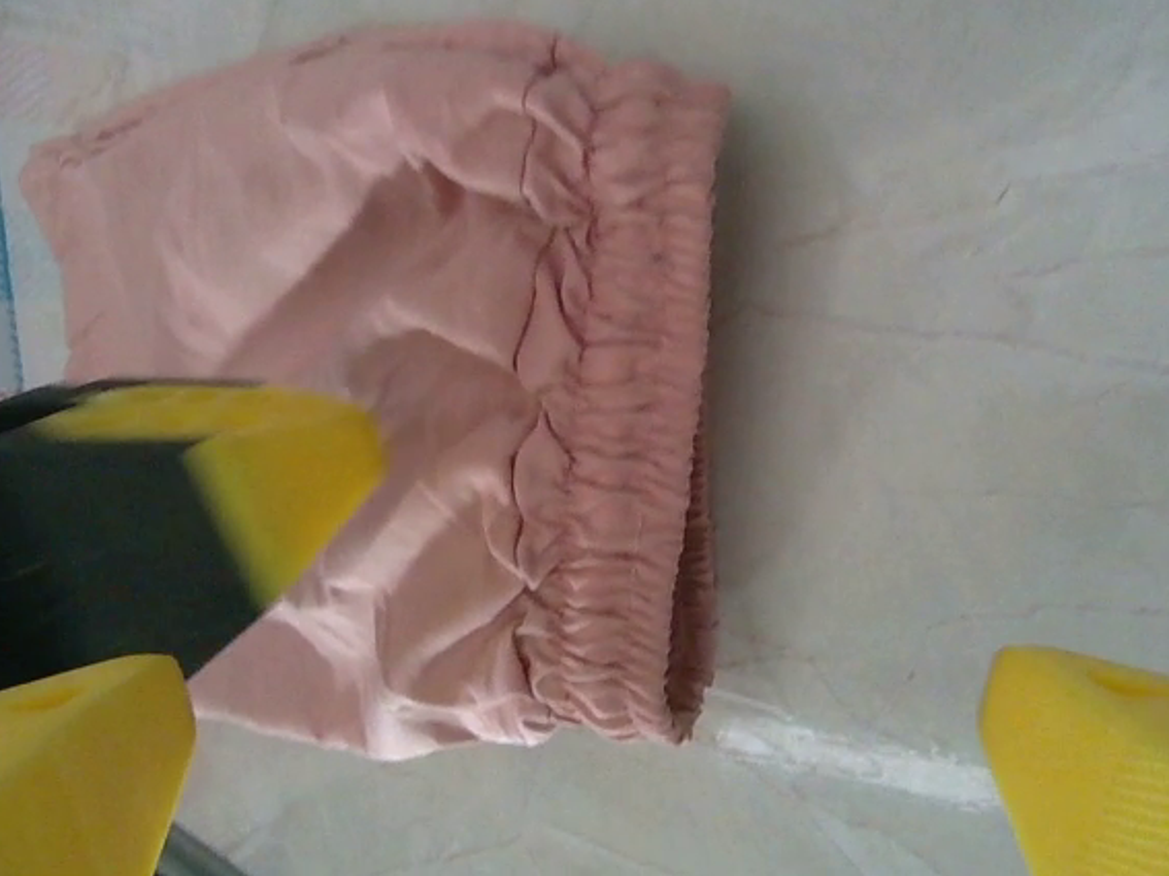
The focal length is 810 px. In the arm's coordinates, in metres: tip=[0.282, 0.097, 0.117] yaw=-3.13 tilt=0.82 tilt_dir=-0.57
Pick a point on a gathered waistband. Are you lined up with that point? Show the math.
Gathered waistband: pixel (611, 367)
Spot straight below the gripper: (920, 533)
Gap right in the image ≈ -0.052 m
Gap up in the image ≈ 0.037 m
Image right, in the arm's axes = (cos(yaw), sin(yaw)) = (cos(-3.13), sin(-3.13)) = (-1.000, -0.012)
Image up, in the arm's axes = (-sin(yaw), cos(yaw)) = (0.012, -1.000)
Move = gap right * image right + gap up * image up = -0.052 * (-1.000, -0.012) + 0.037 * (0.012, -1.000) = (0.052, -0.036) m
Goal = tip + move = (0.282, 0.097) + (0.052, -0.036) = (0.334, 0.061) m
Distance to move = sqrt(0.052^2 + (-0.036)^2) = 0.063 m
Lined up (within 0.02 m)? 0.063 >= 0.02, so no
